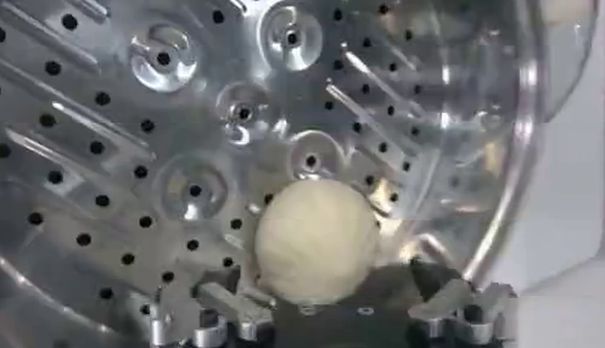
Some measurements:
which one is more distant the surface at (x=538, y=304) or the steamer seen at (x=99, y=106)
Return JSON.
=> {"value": "surface at (x=538, y=304)"}
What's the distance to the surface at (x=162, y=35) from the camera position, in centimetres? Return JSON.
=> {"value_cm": 20.3}
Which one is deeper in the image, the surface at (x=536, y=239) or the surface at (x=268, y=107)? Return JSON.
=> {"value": "surface at (x=536, y=239)"}
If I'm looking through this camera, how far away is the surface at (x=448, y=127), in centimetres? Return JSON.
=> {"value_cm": 26.0}
